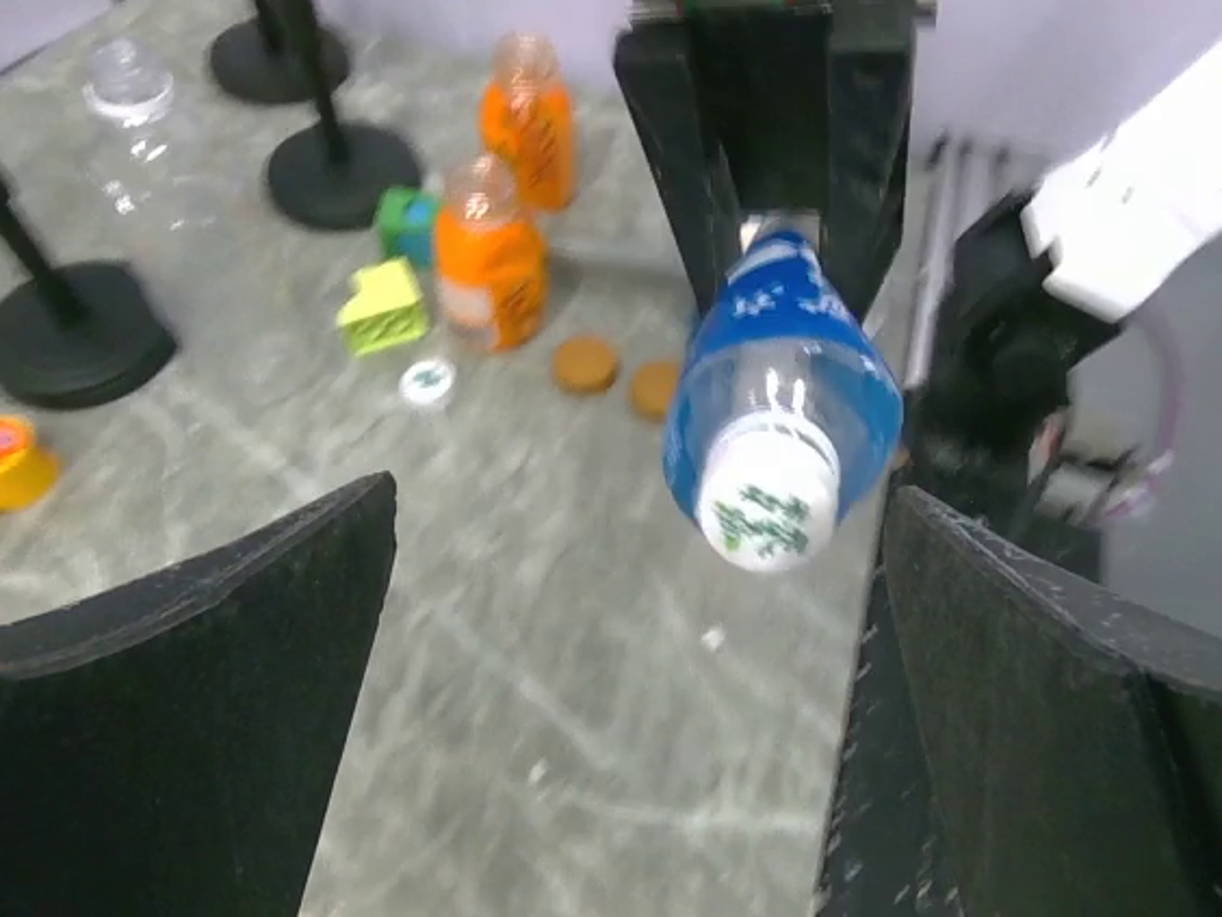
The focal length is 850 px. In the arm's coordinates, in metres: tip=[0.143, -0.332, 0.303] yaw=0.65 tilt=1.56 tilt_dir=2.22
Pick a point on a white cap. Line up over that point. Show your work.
White cap: pixel (770, 482)
Where the gripper would land: (607, 849)
Gap right in the picture ~ 0.027 m
Gap up in the picture ~ 0.019 m
Picture right, in the arm's axes = (cos(yaw), sin(yaw)) = (cos(0.65), sin(0.65)) = (0.796, 0.605)
Picture up, in the arm's axes = (-sin(yaw), cos(yaw)) = (-0.605, 0.796)
Move = gap right * picture right + gap up * picture up = 0.027 * (0.796, 0.605) + 0.019 * (-0.605, 0.796) = (0.010, 0.031) m
Target = tip + move = (0.143, -0.332) + (0.010, 0.031) = (0.153, -0.301) m
Length of the move = sqrt(0.010**2 + 0.031**2) = 0.033 m
Lined up before the move (within 0.02 m)? 0.033 >= 0.02, so no
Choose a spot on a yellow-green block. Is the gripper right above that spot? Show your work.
Yellow-green block: pixel (384, 315)
Where the gripper would land: (607, 849)
Gap right in the picture ~ -0.152 m
Gap up in the picture ~ 0.278 m
Picture right, in the arm's axes = (cos(yaw), sin(yaw)) = (cos(0.65), sin(0.65)) = (0.796, 0.605)
Picture up, in the arm's axes = (-sin(yaw), cos(yaw)) = (-0.605, 0.796)
Move = gap right * picture right + gap up * picture up = -0.152 * (0.796, 0.605) + 0.278 * (-0.605, 0.796) = (-0.289, 0.129) m
Target = tip + move = (0.143, -0.332) + (-0.289, 0.129) = (-0.146, -0.203) m
Length of the move = sqrt((-0.289)**2 + 0.129**2) = 0.316 m
Lined up (within 0.02 m)? 0.316 >= 0.02, so no
